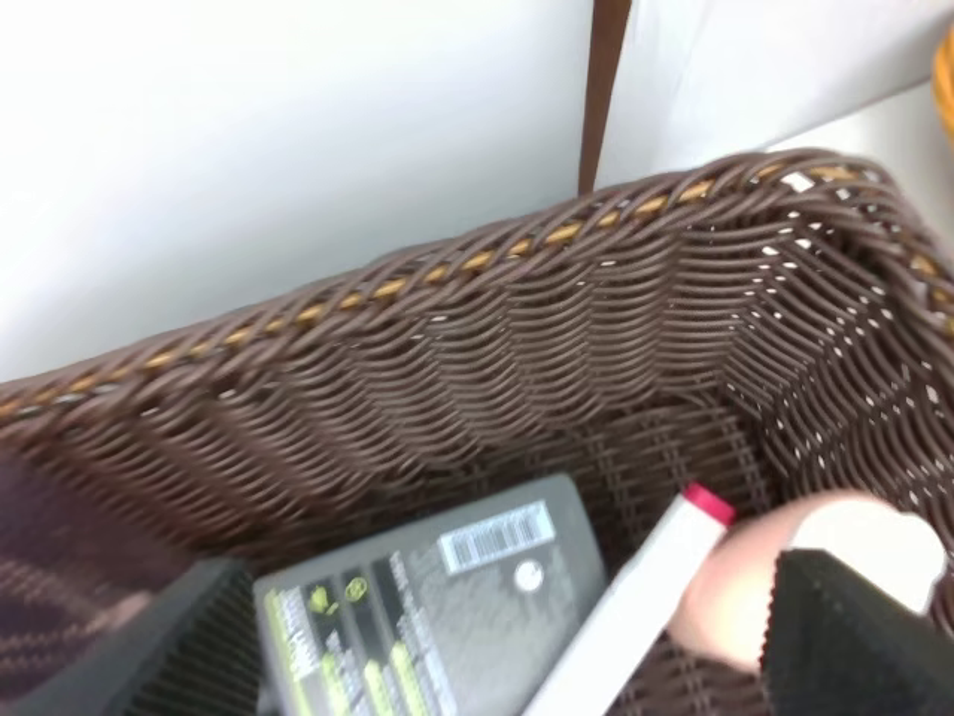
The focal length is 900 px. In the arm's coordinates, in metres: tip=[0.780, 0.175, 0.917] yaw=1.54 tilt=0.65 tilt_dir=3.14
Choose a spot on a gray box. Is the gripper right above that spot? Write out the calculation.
Gray box: pixel (434, 612)
Spot straight below the gripper: (506, 588)
Gap right in the image ~ -0.021 m
Gap up in the image ~ -0.006 m
Image right, in the arm's axes = (cos(yaw), sin(yaw)) = (cos(1.54), sin(1.54)) = (0.031, 1.000)
Image up, in the arm's axes = (-sin(yaw), cos(yaw)) = (-1.000, 0.031)
Move = gap right * image right + gap up * image up = -0.021 * (0.031, 1.000) + (-0.006) * (-1.000, 0.031) = (0.005, -0.021) m
New position = tip + move = (0.780, 0.175) + (0.005, -0.021) = (0.785, 0.154) m
Distance to move = sqrt(0.005**2 + (-0.021)**2) = 0.022 m
Lined up (within 0.02 m)? 0.022 >= 0.02, so no
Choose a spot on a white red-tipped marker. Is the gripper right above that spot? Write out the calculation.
White red-tipped marker: pixel (634, 604)
Spot straight below the gripper: (506, 588)
Gap right in the image ~ 0.032 m
Gap up in the image ~ -0.004 m
Image right, in the arm's axes = (cos(yaw), sin(yaw)) = (cos(1.54), sin(1.54)) = (0.031, 1.000)
Image up, in the arm's axes = (-sin(yaw), cos(yaw)) = (-1.000, 0.031)
Move = gap right * image right + gap up * image up = 0.032 * (0.031, 1.000) + (-0.004) * (-1.000, 0.031) = (0.005, 0.032) m
New position = tip + move = (0.780, 0.175) + (0.005, 0.032) = (0.785, 0.207) m
Distance to move = sqrt(0.005**2 + 0.032**2) = 0.032 m
Lined up (within 0.02 m)? 0.032 >= 0.02, so no
